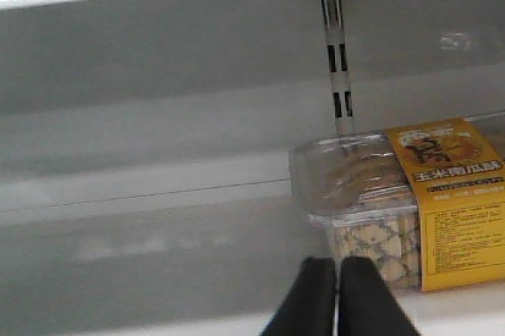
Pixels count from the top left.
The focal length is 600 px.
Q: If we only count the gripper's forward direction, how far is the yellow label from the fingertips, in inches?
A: 11.2 inches forward.
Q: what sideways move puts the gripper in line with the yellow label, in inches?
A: Estimate: 3.6 inches to the right.
